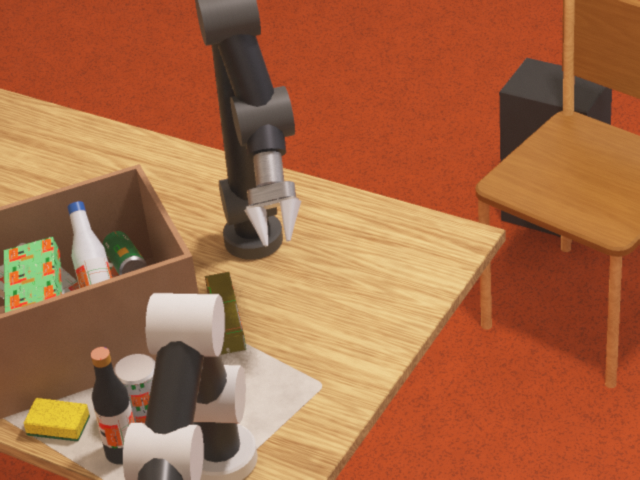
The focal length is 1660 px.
Estimate the real-world distance between the point at (153, 301) and the sponge located at (57, 419).
Best guess: 0.47 m.
Let me know the depth of the point at (212, 13).
The point at (212, 13) sits about 2.78 m away.
The can located at (122, 253) — depth?
Around 3.03 m.
Estimate, in the real 3D scene, the distance from the can located at (122, 253) to the point at (178, 61).
My estimate is 2.53 m.
